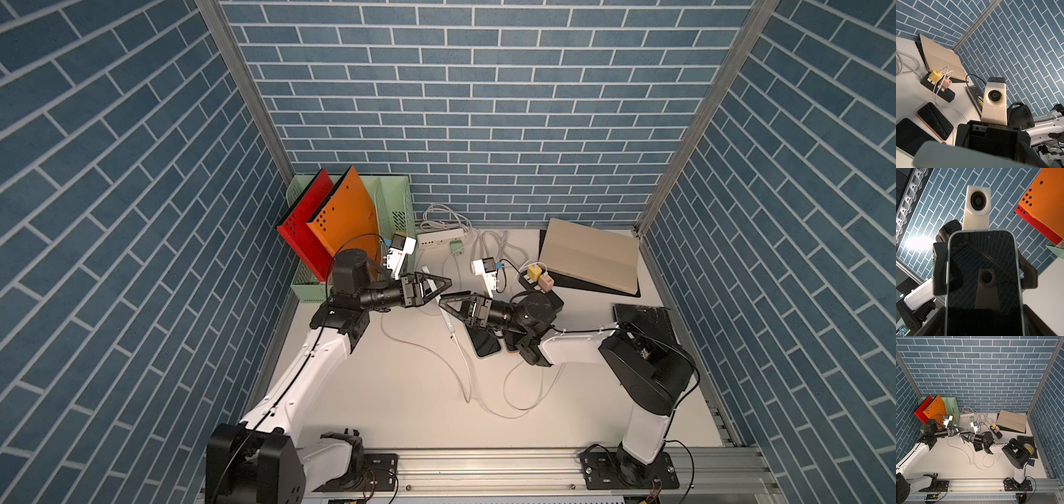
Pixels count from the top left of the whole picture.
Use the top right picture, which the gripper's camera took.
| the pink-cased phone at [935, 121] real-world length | 14.5cm. |
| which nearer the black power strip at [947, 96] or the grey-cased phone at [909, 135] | The grey-cased phone. |
